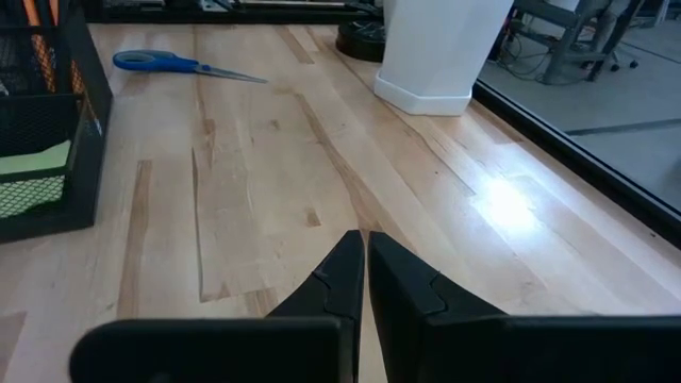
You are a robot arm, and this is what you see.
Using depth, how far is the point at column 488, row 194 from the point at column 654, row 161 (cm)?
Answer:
around 217.4 cm
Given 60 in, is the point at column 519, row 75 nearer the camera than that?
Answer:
no
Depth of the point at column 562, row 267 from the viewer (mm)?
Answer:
around 243 mm
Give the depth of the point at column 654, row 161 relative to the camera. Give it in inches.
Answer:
around 71.7 in
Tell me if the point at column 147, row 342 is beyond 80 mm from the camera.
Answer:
no
